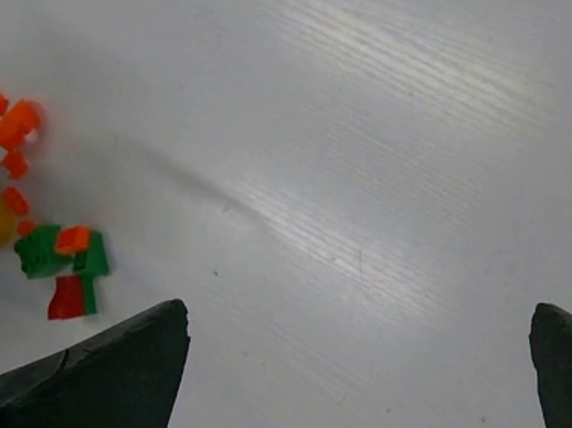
Which lies at the greater depth: the spot at pixel column 397, row 38 or the spot at pixel column 106, row 309?
=> spot at pixel column 106, row 309
Which lies at the greater depth: the spot at pixel column 168, row 221 or the spot at pixel column 404, row 43?
=> spot at pixel column 168, row 221
Which lies at the greater depth: the spot at pixel column 286, row 352 or the spot at pixel column 470, row 9?
=> spot at pixel column 286, row 352
